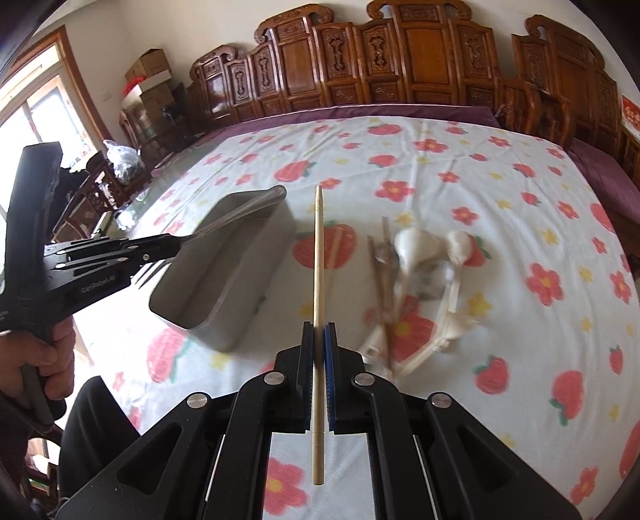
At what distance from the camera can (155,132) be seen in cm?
138.0

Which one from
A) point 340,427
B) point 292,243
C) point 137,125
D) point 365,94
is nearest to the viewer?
point 340,427

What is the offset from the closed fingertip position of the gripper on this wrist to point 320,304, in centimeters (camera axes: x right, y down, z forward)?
(0.0, -1.8, 0.5)

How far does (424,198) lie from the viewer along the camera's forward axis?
0.311 m

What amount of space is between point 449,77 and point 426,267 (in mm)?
1155

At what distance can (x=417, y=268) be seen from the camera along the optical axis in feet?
0.752

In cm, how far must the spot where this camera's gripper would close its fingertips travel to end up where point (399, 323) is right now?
11.3

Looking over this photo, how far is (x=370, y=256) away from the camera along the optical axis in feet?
0.893

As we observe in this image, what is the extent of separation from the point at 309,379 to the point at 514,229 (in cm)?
31.2

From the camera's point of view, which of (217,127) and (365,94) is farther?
(217,127)

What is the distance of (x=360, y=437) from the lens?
0.161 meters

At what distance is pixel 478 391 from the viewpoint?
6.06 inches

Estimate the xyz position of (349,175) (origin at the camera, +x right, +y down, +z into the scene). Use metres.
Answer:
(0.052, -0.157, 0.389)

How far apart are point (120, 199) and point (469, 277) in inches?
76.29

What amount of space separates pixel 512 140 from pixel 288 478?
27.61 inches

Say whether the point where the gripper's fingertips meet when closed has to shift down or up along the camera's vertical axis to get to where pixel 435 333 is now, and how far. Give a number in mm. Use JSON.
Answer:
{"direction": "down", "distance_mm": 20}

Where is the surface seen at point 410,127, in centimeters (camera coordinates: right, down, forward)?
(21.5, -33.3, 47.8)

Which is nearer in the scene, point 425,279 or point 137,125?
point 425,279

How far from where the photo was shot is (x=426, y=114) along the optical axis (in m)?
0.789

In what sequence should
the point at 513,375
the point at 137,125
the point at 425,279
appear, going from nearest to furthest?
the point at 513,375
the point at 425,279
the point at 137,125

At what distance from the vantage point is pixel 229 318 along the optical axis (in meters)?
0.226

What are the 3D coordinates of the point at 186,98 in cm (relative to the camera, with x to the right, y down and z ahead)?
(-109.3, -141.8, 145.3)

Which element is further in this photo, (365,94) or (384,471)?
(365,94)

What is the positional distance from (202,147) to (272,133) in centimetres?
39.5

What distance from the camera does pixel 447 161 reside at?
0.359m

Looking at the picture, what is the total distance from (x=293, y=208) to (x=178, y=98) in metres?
2.093

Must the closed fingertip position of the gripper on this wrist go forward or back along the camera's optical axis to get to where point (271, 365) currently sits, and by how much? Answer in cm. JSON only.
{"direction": "forward", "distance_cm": 9.2}
